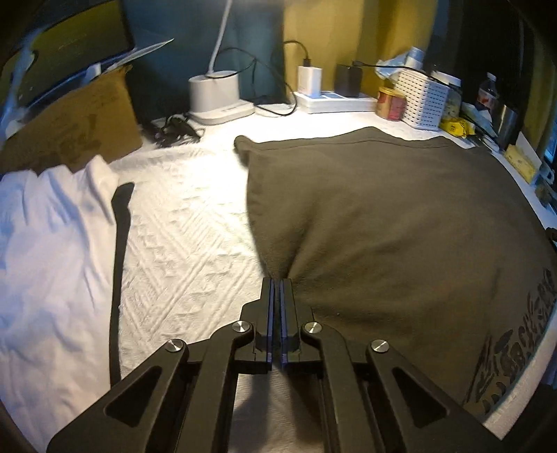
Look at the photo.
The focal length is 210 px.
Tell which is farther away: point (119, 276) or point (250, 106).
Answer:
point (250, 106)
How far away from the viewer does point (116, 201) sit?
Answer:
about 0.163m
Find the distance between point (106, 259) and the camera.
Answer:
about 0.124m
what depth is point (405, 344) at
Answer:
about 0.095m
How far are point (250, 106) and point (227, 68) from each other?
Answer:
about 0.095m
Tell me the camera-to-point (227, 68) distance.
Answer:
about 0.300m
